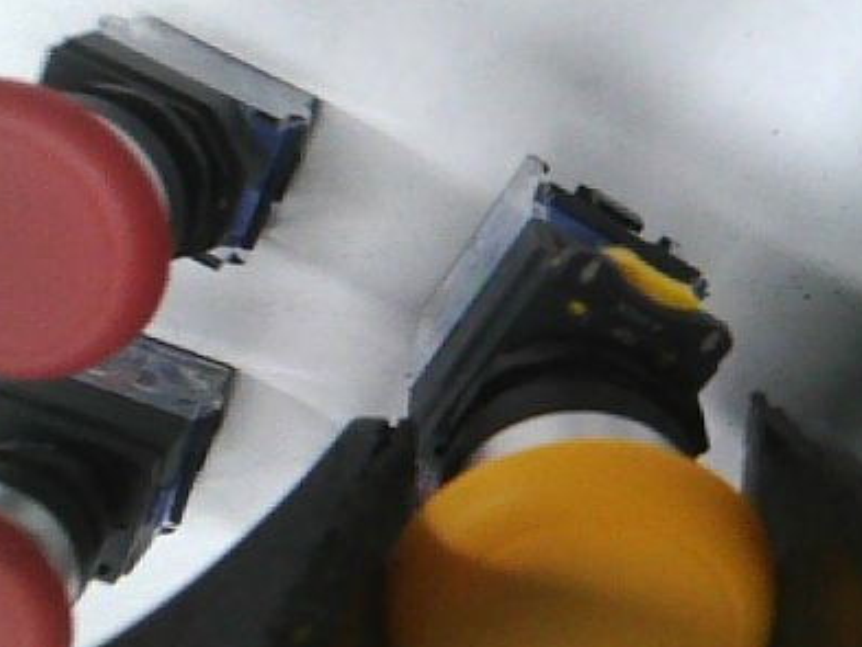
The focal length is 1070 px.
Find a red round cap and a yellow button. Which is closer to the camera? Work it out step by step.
Red round cap: pixel (20, 218), depth ≈ 13.0 cm
Yellow button: pixel (582, 588), depth ≈ 10.1 cm
Comparison: 10.1 < 13.0
Closer to the camera: yellow button
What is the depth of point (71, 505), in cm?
16.7
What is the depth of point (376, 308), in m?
0.214
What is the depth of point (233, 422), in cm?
22.2
